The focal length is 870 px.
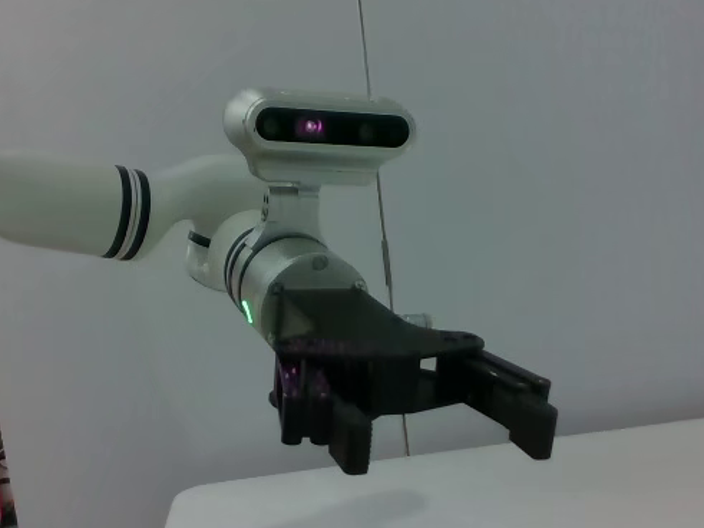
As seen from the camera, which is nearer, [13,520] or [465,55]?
[465,55]

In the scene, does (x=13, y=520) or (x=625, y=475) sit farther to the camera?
(x=13, y=520)

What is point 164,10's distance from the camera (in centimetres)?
79.5

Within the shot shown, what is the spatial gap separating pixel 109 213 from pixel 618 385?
1.873 feet

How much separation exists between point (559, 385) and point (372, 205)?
260mm

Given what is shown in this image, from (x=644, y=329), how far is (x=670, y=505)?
229mm

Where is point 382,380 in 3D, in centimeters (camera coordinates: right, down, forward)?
(1.4, 5.3, 39.5)

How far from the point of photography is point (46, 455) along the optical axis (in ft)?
2.802

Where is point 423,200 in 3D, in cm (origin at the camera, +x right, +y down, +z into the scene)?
(6.8, -6.1, 83.5)

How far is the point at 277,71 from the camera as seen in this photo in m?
0.808

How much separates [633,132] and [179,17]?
0.434 m

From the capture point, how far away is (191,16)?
2.614 ft

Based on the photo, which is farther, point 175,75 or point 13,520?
point 13,520

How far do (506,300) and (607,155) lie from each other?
16.5 centimetres

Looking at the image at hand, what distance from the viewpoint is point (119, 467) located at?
2.814 ft

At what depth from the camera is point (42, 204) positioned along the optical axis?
474mm

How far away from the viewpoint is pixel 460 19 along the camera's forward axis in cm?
81.3

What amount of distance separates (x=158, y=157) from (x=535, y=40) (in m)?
0.365

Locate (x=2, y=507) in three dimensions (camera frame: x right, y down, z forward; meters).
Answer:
(-0.861, 0.599, 2.104)

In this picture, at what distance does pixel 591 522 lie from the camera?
65.9 cm

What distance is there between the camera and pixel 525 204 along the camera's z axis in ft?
2.763
